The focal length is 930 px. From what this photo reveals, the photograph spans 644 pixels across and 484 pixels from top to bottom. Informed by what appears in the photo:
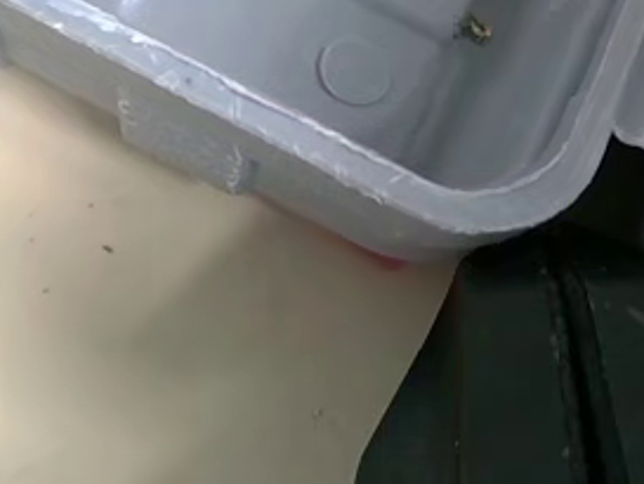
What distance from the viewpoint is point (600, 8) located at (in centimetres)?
9.4

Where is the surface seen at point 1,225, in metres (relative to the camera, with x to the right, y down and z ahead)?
(-0.033, -0.002, 0.102)

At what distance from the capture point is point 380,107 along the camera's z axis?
0.353 ft

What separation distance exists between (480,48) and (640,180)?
1.22 inches

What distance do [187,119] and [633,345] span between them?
4.4cm

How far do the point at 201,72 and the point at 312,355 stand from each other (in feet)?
0.12

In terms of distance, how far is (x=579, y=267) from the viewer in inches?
3.09

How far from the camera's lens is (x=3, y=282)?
0.10 meters

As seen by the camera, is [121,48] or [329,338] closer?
[121,48]

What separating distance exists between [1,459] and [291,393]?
0.03 metres

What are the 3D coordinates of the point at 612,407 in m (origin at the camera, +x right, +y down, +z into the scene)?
(0.020, 0.011, 0.063)

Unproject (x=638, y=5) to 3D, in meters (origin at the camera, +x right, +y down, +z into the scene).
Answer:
(0.033, -0.024, 0.091)

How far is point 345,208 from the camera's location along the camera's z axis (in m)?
0.09

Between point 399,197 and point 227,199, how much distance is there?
0.105 ft

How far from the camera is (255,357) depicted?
0.10 m

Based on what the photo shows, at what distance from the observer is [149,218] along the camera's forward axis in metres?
0.10

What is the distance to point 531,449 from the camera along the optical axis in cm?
6.2

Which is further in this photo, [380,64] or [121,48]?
[380,64]

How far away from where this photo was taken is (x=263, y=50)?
10.8 cm
